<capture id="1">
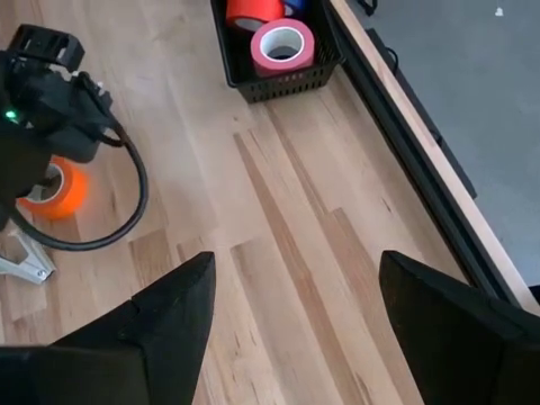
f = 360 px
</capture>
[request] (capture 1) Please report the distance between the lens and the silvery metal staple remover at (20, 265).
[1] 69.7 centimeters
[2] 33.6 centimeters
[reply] 2
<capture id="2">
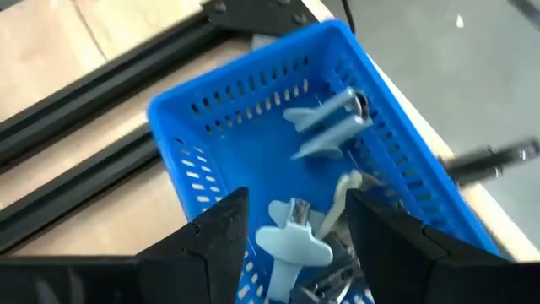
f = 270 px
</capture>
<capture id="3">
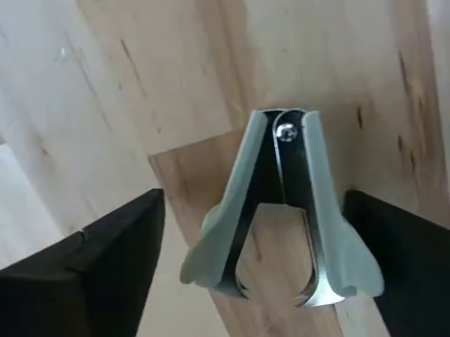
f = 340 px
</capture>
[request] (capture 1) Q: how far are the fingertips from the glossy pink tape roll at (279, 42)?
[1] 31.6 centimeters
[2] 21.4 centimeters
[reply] 1
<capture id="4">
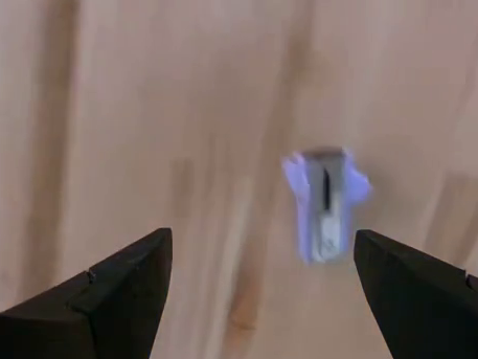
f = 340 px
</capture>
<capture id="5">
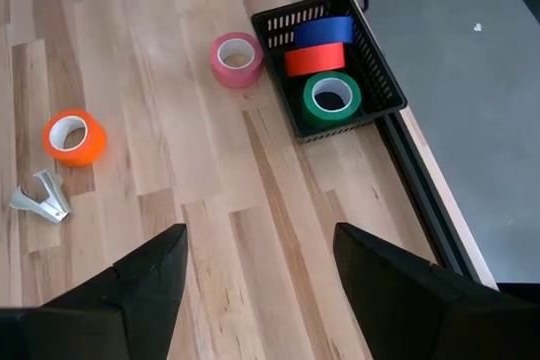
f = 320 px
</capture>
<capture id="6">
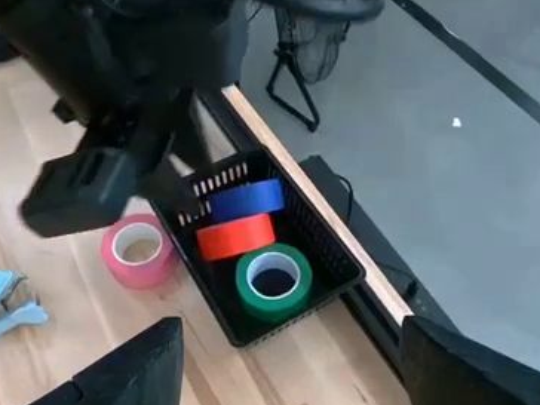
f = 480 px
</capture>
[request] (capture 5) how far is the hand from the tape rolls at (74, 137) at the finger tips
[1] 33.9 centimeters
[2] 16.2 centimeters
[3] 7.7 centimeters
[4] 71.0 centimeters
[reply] 1
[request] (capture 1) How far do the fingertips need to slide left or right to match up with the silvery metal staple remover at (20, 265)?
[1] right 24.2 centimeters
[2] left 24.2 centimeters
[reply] 2
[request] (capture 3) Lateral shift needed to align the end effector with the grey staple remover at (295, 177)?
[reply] right 0.7 centimeters
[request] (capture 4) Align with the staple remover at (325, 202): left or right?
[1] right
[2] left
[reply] 1
